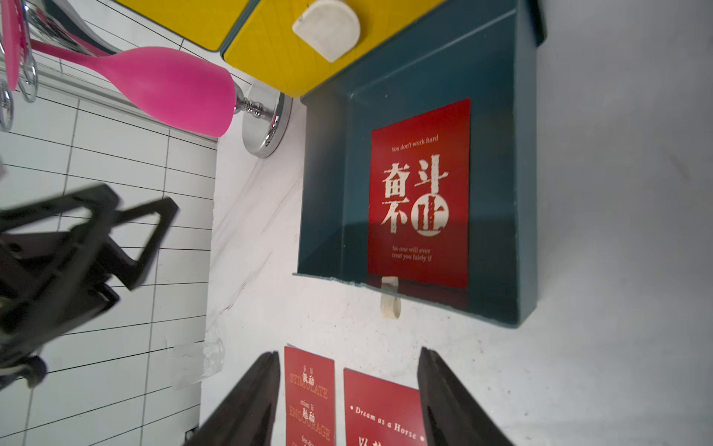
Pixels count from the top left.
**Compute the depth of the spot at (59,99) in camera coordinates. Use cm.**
Close to 53 centimetres.

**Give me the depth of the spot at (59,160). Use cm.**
Maybe 52 centimetres.

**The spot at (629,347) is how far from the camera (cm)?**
Its depth is about 13 centimetres.

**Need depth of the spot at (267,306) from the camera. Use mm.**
About 405 millimetres.

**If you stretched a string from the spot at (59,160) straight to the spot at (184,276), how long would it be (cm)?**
Somewhere around 33 centimetres.

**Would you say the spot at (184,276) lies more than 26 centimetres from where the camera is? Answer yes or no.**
yes

